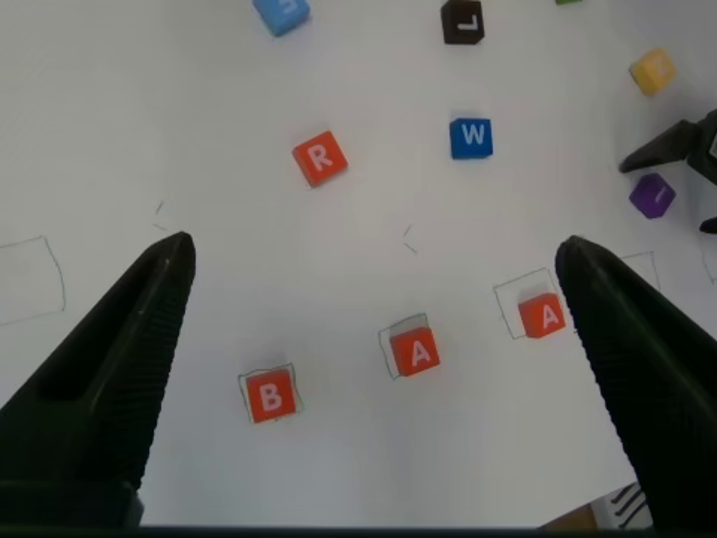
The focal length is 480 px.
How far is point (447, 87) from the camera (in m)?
0.395
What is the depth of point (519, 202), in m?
0.409
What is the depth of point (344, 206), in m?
0.367
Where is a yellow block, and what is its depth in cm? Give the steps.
Pixel: (653, 70)
Edge pixels: (637, 83), (671, 60)
Apparent size = √((671 − 637)² + (83 − 60)²) = 41 px
Actual size ≈ 3.7 cm
Distance from the camera = focal length × actual size ÷ apparent size = 480 × 3.7 ÷ 41 = 43.3 cm
